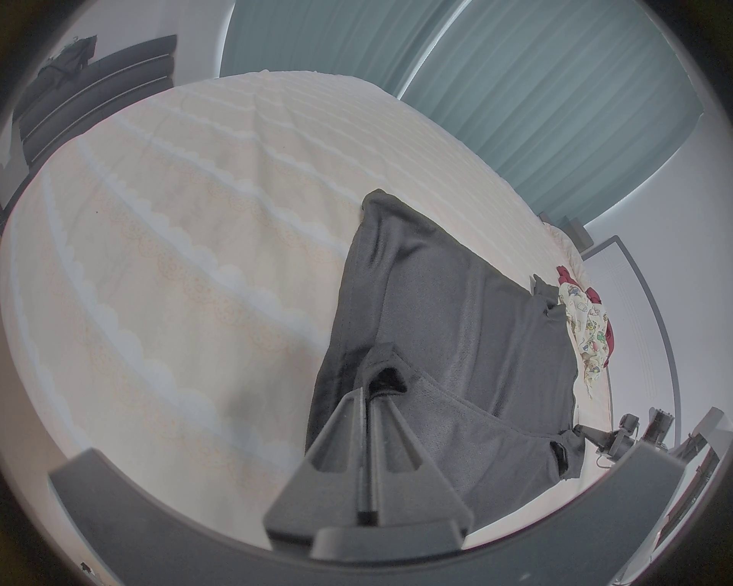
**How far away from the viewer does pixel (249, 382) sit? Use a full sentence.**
Pixel (249, 382) has a depth from the camera of 10.0 centimetres.

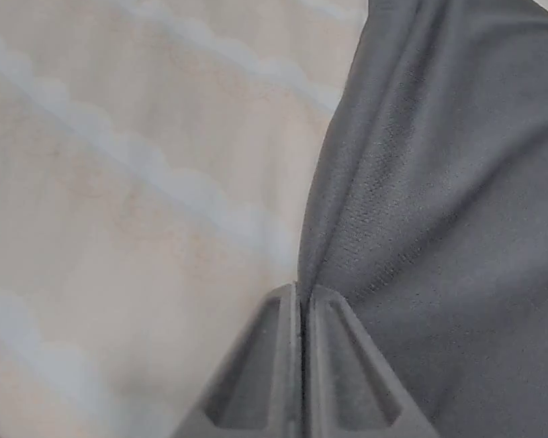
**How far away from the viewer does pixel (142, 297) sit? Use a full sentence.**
Pixel (142, 297) has a depth from the camera of 12.0 centimetres.

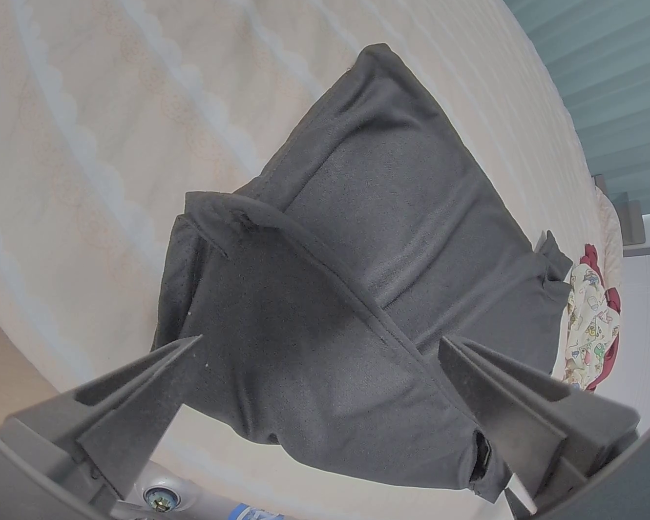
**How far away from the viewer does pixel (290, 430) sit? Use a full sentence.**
Pixel (290, 430) has a depth from the camera of 14.7 centimetres.

